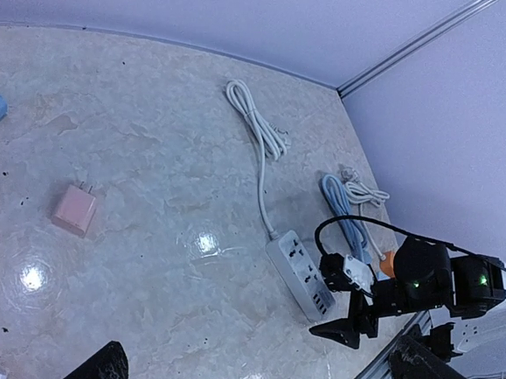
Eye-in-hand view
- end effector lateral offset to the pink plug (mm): 194 to the left
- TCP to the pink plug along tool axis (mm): 204
